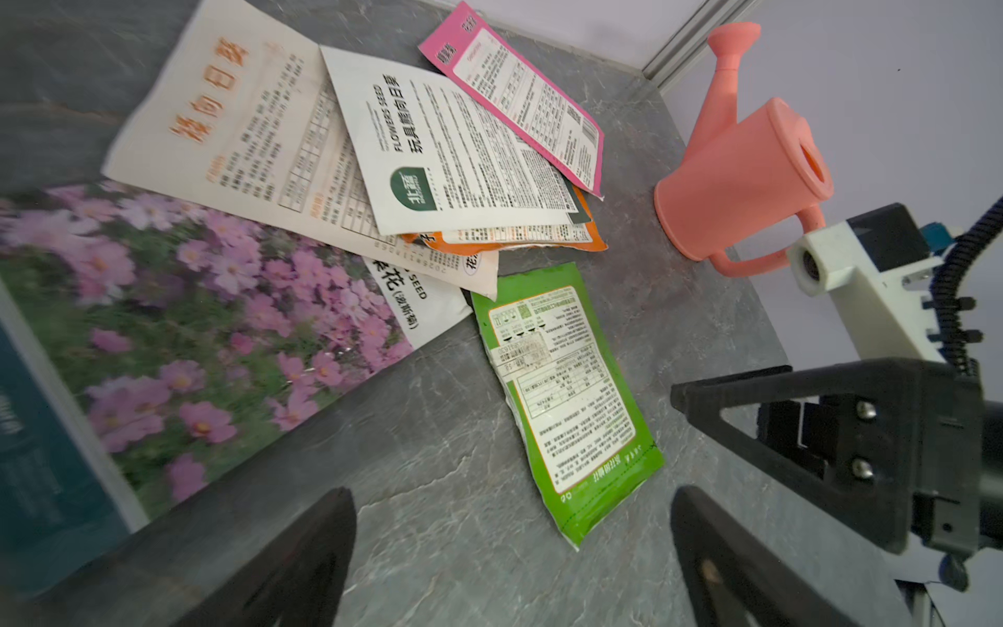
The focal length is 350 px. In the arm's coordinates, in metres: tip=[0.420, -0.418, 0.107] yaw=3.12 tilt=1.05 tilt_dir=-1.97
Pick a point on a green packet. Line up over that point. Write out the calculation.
Green packet: at (593, 453)
Spot straight below the gripper: (407, 505)
Offset right in the image ≈ 0.112 m
Offset up in the image ≈ 0.025 m
Image right, in the arm's axes = (cos(yaw), sin(yaw)) = (cos(3.12), sin(3.12)) = (-1.000, 0.022)
Image up, in the arm's axes = (-sin(yaw), cos(yaw)) = (-0.022, -1.000)
Move = offset right * image right + offset up * image up = 0.112 * (-1.000, 0.022) + 0.025 * (-0.022, -1.000) = (-0.113, -0.023) m
New position = tip + move = (0.420, -0.418) + (-0.113, -0.023) = (0.307, -0.441) m
Distance to move = sqrt((-0.113)^2 + (-0.023)^2) = 0.115 m
Lined up before moving (within 0.02 m)? 0.115 >= 0.02, so no
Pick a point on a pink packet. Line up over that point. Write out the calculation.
Pink packet: at (465, 48)
Spot straight below the gripper: (407, 505)
Offset right in the image ≈ 0.003 m
Offset up in the image ≈ 0.300 m
Image right, in the arm's axes = (cos(yaw), sin(yaw)) = (cos(3.12), sin(3.12)) = (-1.000, 0.022)
Image up, in the arm's axes = (-sin(yaw), cos(yaw)) = (-0.022, -1.000)
Move = offset right * image right + offset up * image up = 0.003 * (-1.000, 0.022) + 0.300 * (-0.022, -1.000) = (-0.010, -0.300) m
New position = tip + move = (0.420, -0.418) + (-0.010, -0.300) = (0.410, -0.718) m
Distance to move = sqrt((-0.010)^2 + (-0.300)^2) = 0.300 m
Lined up before moving (within 0.02 m)? 0.300 >= 0.02, so no
